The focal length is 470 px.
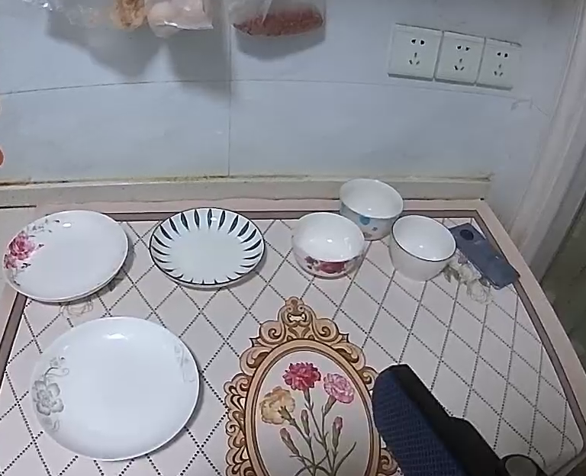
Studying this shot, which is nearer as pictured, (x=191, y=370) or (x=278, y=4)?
(x=191, y=370)

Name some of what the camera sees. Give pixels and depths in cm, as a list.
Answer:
- dotted bowl (369, 207): 82.6 cm
- red-patterned bowl (328, 242): 76.3 cm
- blue-striped plate (206, 247): 77.0 cm
- white bowl (423, 245): 77.3 cm
- red-flower plate (66, 255): 71.5 cm
- plain white plate (115, 387): 55.0 cm

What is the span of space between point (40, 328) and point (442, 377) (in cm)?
58.4

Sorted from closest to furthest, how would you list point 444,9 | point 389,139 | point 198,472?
1. point 198,472
2. point 444,9
3. point 389,139

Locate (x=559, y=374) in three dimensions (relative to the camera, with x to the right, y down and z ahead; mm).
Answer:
(442, 212, 645)

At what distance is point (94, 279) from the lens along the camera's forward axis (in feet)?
2.230

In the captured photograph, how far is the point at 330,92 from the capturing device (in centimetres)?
77.2

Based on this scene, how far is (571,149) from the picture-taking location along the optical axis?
0.746 metres

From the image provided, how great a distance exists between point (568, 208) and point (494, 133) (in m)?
0.213

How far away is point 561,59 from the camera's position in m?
0.780

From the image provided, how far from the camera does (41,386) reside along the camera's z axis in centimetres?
51.5

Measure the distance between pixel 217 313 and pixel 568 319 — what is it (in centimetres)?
71.9

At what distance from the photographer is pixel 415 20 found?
701 millimetres

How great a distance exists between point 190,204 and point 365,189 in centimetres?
32.2

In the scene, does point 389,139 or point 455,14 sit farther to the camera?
point 389,139

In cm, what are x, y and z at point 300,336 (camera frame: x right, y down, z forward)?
(1.3, 13.8, 65.7)

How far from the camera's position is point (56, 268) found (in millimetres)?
686

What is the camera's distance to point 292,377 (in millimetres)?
603
